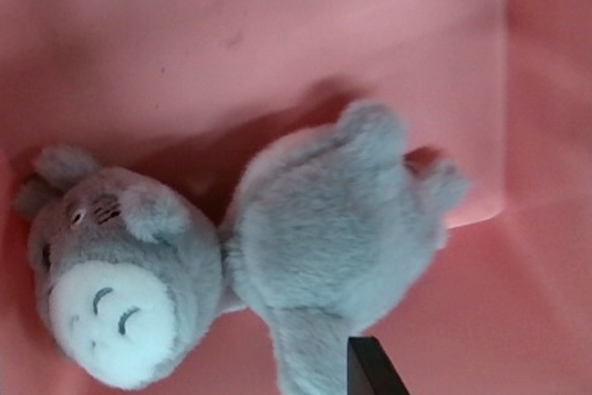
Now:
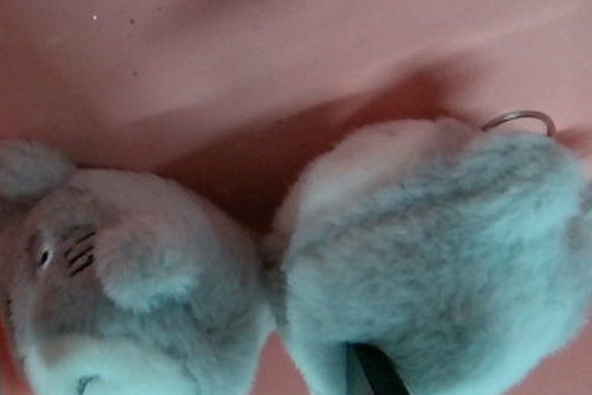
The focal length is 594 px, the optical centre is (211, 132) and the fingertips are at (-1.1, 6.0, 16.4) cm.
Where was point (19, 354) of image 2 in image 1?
[47, 287]
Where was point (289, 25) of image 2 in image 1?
[253, 63]
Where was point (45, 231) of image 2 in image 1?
[82, 197]
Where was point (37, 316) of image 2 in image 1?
[73, 248]
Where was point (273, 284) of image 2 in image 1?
[228, 248]
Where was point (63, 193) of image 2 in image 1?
[95, 177]
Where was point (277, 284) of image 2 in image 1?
[232, 243]
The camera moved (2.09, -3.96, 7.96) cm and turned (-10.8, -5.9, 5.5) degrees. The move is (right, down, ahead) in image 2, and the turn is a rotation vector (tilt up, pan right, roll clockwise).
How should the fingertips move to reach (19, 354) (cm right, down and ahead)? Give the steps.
In image 1: (47, 287)
Lens distortion: small
With the camera's turn undone = (47, 287) rotated by (10.8, 5.9, -5.5) degrees = (125, 181)
Shift in y = 181 - 354 = -173 px
Pixels from centre = 181 - 132 = 49 px
Depth = (focal length * move down - pixels from centre * move ahead) / shift = (594 * (-3.96) - 49 * 7.96) / (-173) = (-2352.24 - 390.04) / (-173) = -2742.28 / (-173) = 15.9 cm
Right of the camera = (x - centre x) * depth / focal length = (19 - 211) * 15.9 / 594 = -5.1 cm
Down from the camera = (y - centre y) * depth / focal length = (354 - 132) * 15.9 / 594 = 5.9 cm
Offset = (right, down, depth) - fingertips = (-5.1, 5.9, 15.9) - (-1.1, 6.0, 16.4) = (-4.0, -0.1, -0.5) cm
Between the fingers? maybe
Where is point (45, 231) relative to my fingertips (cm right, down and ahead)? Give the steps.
In image 1: (82, 197)
Lens distortion: small
With the camera's turn undone = (82, 197) rotated by (10.8, 5.9, -5.5) degrees = (147, 94)
Shift in y = 94 - 231 = -137 px
Pixels from centre = 94 - 132 = -38 px
Depth = (focal length * move down - pixels from centre * move ahead) / shift = (594 * (-3.96) - (-38) * 7.96) / (-137) = (-2352.24 - (-302.48)) / (-137) = -2049.76 / (-137) = 15.0 cm
Right of the camera = (x - centre x) * depth / focal length = (45 - 211) * 15.0 / 594 = -4.2 cm
Down from the camera = (y - centre y) * depth / focal length = (231 - 132) * 15.0 / 594 = 2.5 cm
Offset = (right, down, depth) - fingertips = (-4.2, 2.5, 15.0) - (-1.1, 6.0, 16.4) = (-3.1, -3.5, -1.4) cm
Between the fingers? no
